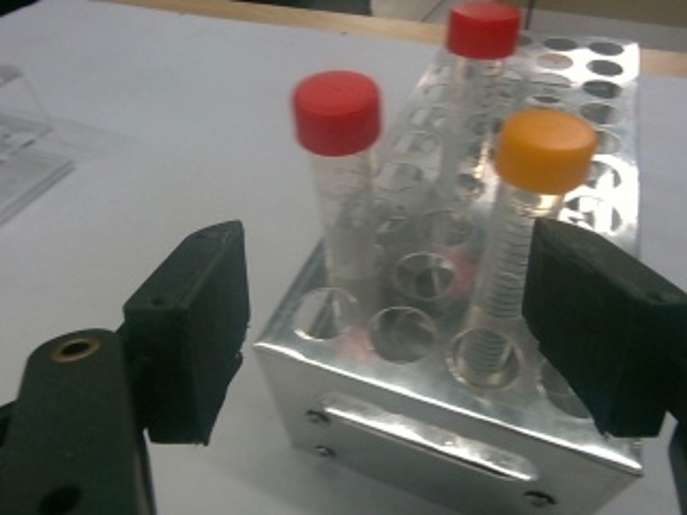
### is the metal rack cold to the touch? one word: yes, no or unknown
Unknown

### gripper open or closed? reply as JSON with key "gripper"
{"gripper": "open"}

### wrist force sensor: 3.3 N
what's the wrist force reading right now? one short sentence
The wrist force sensor reads 3.3 N.

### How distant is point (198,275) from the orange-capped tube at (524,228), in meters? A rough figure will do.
approx. 0.07 metres

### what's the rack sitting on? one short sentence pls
The rack is sitting on a flat, whitish surface.

